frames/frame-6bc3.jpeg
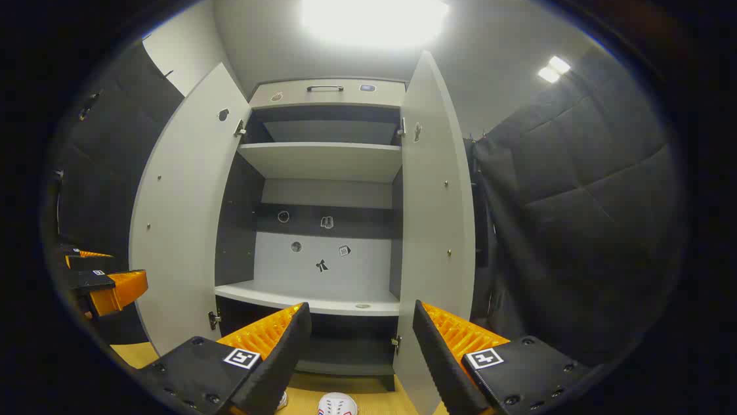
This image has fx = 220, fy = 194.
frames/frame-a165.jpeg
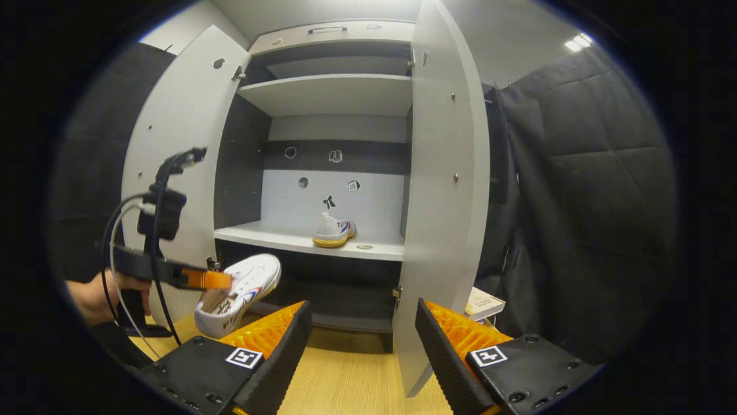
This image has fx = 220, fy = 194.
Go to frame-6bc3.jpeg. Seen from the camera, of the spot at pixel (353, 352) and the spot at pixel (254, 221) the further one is the spot at pixel (254, 221).
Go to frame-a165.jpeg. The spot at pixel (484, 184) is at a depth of 144 mm.
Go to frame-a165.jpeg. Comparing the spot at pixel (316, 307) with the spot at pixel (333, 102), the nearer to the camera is the spot at pixel (316, 307).
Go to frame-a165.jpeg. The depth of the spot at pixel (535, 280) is 660 mm.
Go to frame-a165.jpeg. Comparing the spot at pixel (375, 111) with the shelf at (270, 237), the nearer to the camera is the shelf at (270, 237).
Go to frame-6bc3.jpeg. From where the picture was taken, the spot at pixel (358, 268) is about 681 mm away.
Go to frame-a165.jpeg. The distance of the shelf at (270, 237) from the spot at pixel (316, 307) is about 230 mm.
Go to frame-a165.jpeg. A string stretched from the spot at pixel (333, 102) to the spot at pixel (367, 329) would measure 692 mm.
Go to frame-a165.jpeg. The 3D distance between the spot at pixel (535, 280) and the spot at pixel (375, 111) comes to 1015 mm.
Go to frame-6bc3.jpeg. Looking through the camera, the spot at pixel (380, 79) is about 597 mm away.
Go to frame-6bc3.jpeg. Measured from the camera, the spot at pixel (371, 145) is 539 mm away.
